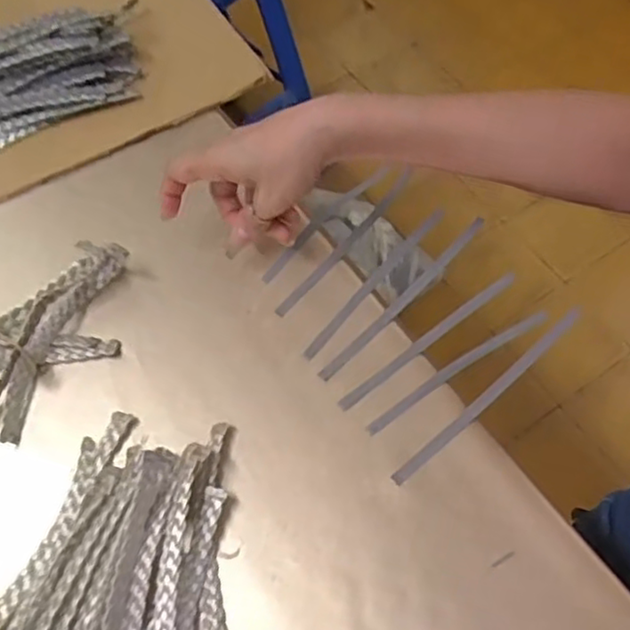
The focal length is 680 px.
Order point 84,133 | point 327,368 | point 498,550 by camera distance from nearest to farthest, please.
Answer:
point 498,550 → point 327,368 → point 84,133

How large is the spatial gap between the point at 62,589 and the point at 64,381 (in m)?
0.15

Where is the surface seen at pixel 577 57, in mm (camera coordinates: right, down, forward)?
(668, -641, 1640)

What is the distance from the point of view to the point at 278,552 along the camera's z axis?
1.387 ft

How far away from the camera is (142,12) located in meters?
0.69

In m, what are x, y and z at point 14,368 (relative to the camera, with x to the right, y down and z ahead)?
(-0.193, 0.038, 0.497)

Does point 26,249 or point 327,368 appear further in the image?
point 26,249

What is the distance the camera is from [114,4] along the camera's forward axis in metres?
0.72

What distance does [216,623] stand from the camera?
40.2cm

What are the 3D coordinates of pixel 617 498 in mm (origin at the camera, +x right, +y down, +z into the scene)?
(242, 147, 502)

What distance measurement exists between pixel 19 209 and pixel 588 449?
931 mm

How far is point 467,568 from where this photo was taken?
1.298 ft

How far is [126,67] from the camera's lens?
0.65 meters

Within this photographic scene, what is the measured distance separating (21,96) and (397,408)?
1.377ft

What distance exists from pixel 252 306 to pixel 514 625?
0.28m

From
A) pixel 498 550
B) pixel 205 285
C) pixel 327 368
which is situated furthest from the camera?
pixel 205 285

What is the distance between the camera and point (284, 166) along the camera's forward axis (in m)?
0.46

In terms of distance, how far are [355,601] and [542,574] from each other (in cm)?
11.3

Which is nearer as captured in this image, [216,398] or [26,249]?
[216,398]

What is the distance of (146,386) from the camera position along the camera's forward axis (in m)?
0.50

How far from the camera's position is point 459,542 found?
15.89 inches

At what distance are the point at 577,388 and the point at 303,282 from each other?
83.0cm
